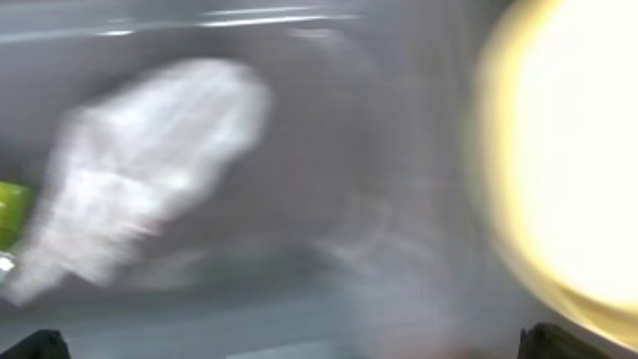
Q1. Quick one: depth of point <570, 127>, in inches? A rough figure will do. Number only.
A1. 12

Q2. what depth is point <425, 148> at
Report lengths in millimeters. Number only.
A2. 280

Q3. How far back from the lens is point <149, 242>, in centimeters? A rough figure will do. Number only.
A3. 26

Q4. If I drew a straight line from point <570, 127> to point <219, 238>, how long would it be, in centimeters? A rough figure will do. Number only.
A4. 18

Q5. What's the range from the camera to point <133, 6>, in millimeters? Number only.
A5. 257

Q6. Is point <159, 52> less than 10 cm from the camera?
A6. Nope.

